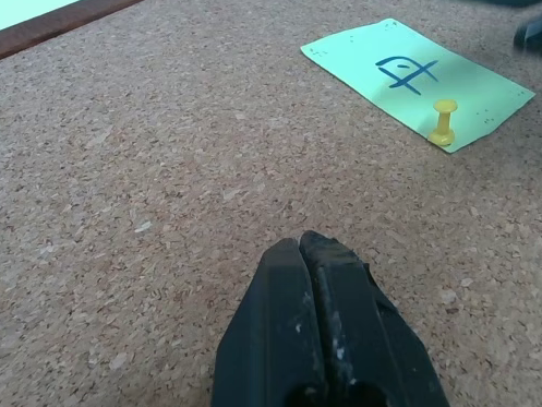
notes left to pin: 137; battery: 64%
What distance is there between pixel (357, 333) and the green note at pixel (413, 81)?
12.4 centimeters
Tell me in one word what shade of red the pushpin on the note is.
Yellow
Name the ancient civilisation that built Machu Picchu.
Machu Picchu was built by the Inca.
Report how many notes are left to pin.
There are 137 notes left to pin.
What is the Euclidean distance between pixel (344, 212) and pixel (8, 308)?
8.5 centimeters
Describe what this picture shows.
A black gripper is over a speckled cork surface, with a green note bearing a blue drawing and a yellow pushpin at the upper right.
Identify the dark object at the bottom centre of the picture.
It is the pair of closed black jaws of the gripper.
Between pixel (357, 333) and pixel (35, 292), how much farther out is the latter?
3.5 centimeters
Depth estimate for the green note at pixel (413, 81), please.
16.1 centimeters
